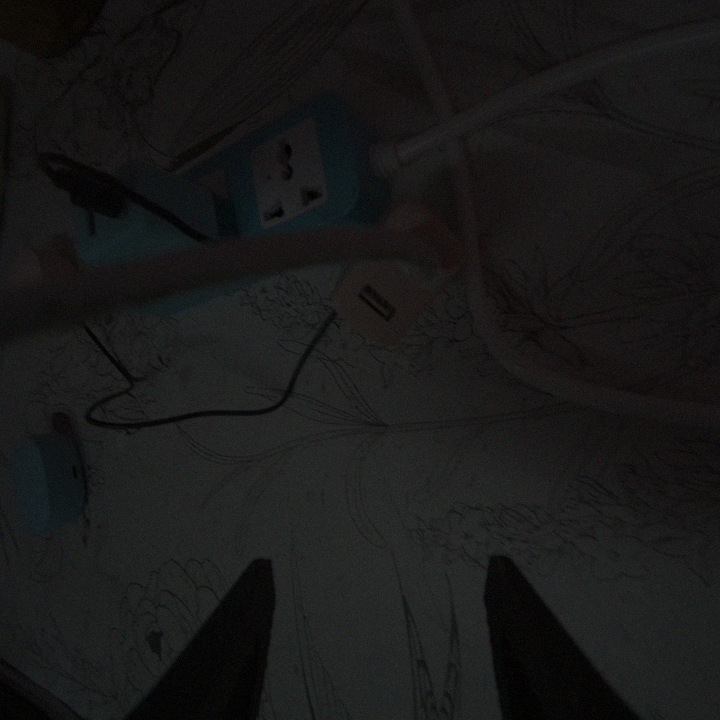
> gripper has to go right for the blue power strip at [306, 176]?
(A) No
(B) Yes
(A) No
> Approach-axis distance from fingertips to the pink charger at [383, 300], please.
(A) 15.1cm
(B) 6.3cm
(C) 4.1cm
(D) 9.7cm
(B) 6.3cm
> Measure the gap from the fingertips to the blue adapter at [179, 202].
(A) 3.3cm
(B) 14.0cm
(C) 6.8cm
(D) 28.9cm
(B) 14.0cm
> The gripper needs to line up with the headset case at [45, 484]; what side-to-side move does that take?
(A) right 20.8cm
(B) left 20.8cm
(B) left 20.8cm
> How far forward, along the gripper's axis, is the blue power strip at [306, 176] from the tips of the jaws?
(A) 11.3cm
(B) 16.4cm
(A) 11.3cm
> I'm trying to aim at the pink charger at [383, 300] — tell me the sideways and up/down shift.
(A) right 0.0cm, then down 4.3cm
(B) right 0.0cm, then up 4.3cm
(B) right 0.0cm, then up 4.3cm
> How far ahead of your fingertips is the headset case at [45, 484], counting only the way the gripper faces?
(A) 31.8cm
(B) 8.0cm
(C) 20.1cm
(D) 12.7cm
(D) 12.7cm
